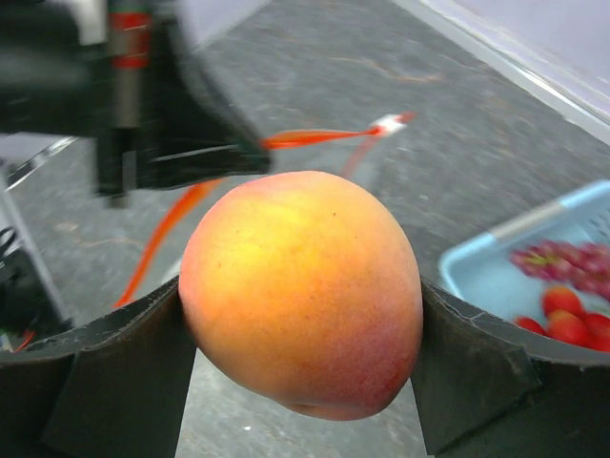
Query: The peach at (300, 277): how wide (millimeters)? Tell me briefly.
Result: Roughly 75 millimeters.
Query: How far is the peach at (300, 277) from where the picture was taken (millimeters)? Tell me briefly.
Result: Around 94 millimeters.
